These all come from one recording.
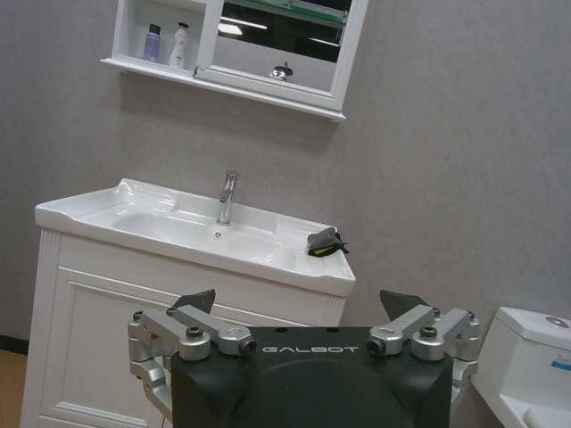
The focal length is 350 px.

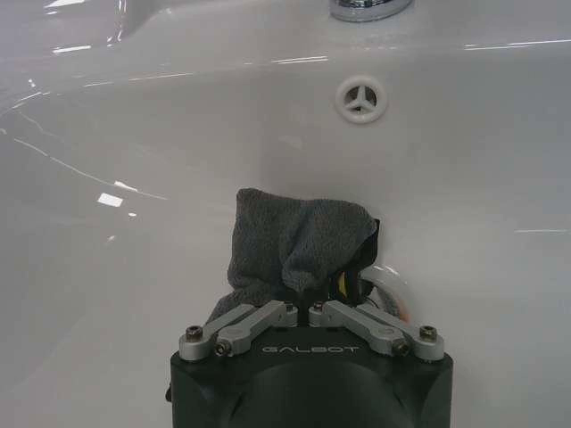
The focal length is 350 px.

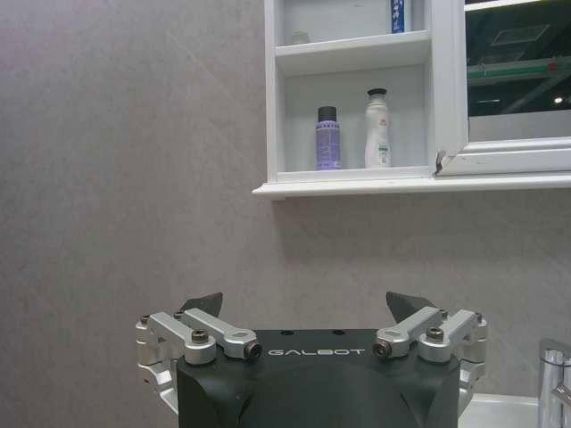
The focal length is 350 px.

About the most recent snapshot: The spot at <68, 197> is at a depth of 32.0 inches.
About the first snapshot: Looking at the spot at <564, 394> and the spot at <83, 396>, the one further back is the spot at <564, 394>.
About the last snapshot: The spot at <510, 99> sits 21.8 inches from the camera.
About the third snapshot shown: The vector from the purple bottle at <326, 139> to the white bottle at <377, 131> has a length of 3.5 inches.
